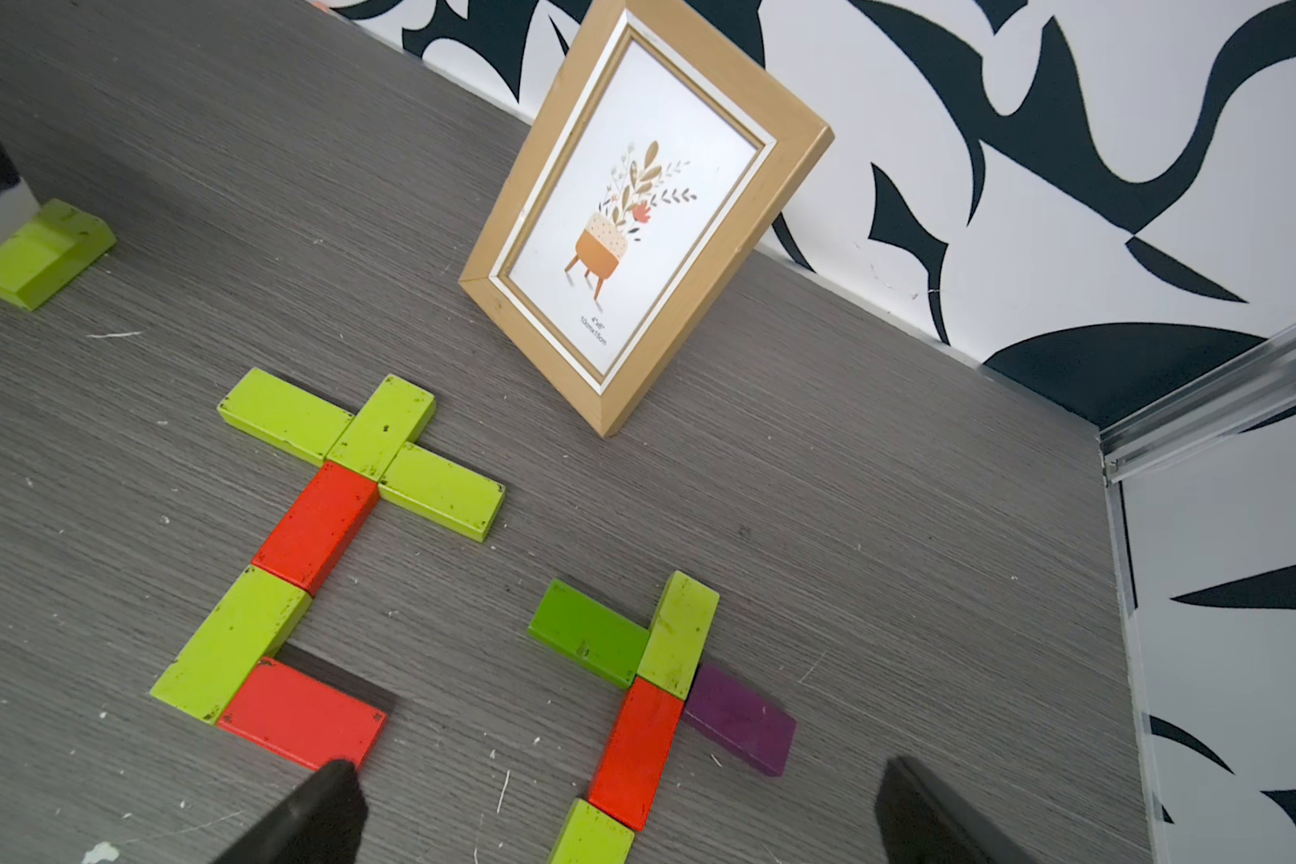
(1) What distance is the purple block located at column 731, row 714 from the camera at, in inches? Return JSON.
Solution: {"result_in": 10.9}
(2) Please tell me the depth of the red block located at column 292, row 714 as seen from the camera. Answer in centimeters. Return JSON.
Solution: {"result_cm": 23.2}
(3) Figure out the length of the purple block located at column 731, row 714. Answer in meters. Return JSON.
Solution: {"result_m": 0.059}
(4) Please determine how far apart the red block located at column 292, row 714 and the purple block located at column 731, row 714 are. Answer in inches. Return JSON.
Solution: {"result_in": 8.0}
